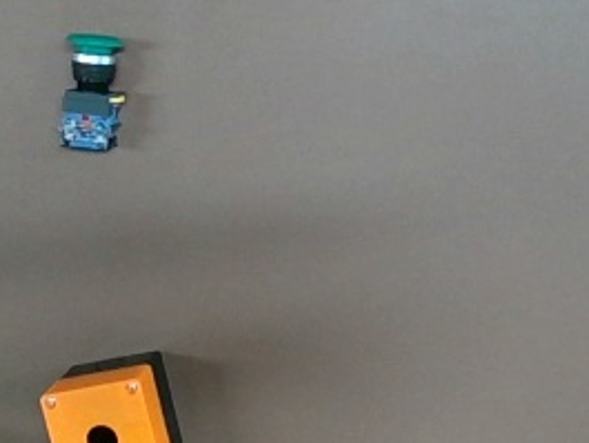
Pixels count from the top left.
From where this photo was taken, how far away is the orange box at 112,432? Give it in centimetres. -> Looks like 60.8 cm.
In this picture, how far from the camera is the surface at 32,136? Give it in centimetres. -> It's roughly 63.0 cm from the lens.
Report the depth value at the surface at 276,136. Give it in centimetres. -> The surface at 276,136 sits about 61.4 cm away.
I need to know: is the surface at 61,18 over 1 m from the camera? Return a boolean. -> false
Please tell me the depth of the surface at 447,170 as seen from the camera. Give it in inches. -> 23.9 in, roughly.
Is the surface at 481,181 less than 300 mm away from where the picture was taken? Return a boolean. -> false
